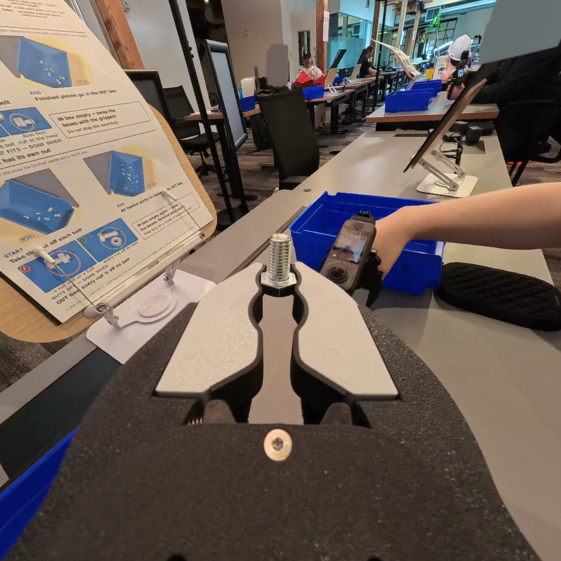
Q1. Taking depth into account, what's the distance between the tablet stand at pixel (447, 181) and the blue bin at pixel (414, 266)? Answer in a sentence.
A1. Between the tablet stand at pixel (447, 181) and the blue bin at pixel (414, 266), the distance is 0.640 meters.

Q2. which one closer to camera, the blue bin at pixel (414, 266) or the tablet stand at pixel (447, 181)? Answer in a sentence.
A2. Comparing the blue bin at pixel (414, 266) with the tablet stand at pixel (447, 181), the nearer to the camera is the blue bin.

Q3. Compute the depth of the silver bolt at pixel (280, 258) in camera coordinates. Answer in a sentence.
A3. From the lens, the silver bolt at pixel (280, 258) is about 0.104 meters away.

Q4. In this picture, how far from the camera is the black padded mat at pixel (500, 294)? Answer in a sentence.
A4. The distance between the camera and the black padded mat at pixel (500, 294) comes out to 0.408 meters.

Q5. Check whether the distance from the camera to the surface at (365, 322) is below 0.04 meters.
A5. No.

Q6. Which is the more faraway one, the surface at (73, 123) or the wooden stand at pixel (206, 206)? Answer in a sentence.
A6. Depth comparison of the surface at (73, 123) and the wooden stand at pixel (206, 206): the farther is the wooden stand at pixel (206, 206).

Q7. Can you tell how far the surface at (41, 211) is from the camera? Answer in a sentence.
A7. The camera sees the surface at (41, 211) at a depth of 0.274 meters.

